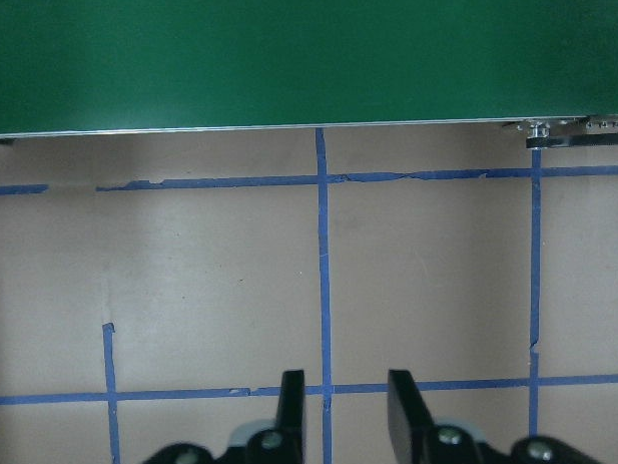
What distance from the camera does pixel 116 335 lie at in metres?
0.529

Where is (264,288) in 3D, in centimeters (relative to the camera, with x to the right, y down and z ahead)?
(-5.0, 6.3, 52.5)

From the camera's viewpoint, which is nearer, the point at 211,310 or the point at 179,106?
the point at 179,106

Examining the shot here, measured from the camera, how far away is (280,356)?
53.1 cm

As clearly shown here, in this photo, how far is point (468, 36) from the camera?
43.3cm

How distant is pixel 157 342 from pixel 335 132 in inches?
12.20

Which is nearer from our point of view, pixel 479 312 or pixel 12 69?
pixel 12 69

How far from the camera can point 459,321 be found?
0.528 m

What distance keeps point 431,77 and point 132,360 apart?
442mm

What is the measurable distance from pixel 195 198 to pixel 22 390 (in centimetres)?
30.0

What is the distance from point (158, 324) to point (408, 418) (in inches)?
17.81

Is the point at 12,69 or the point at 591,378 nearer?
the point at 12,69

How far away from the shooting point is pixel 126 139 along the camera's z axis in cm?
51.0

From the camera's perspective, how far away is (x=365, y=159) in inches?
20.19

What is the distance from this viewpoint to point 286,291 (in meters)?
0.525

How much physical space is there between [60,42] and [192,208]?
0.658 feet

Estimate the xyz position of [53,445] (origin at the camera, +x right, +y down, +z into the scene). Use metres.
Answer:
(-0.297, 0.248, 0.540)

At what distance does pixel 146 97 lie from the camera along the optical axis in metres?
0.433

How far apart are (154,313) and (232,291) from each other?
0.092 m

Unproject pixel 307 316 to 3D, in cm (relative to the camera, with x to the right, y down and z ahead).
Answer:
(-0.1, 9.6, 52.8)

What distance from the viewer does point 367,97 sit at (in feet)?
1.429
